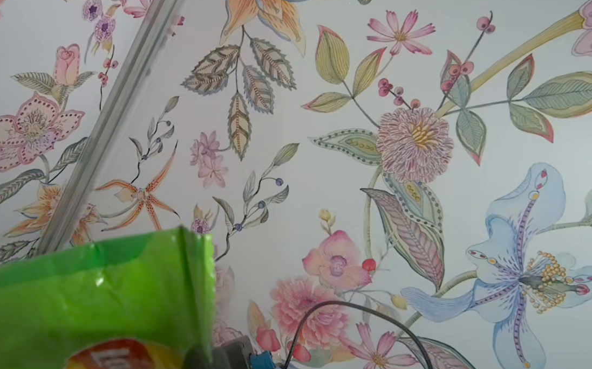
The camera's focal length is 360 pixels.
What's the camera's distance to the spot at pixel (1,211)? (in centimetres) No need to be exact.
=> Roughly 56 cm
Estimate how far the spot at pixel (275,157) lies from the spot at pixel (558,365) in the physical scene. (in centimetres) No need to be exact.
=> Roughly 42 cm
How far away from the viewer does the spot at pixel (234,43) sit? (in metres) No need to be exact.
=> Roughly 0.59 m
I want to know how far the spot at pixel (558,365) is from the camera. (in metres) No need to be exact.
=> Roughly 0.54 m
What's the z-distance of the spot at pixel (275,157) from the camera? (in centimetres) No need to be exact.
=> Roughly 59 cm
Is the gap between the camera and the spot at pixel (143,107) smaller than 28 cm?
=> No
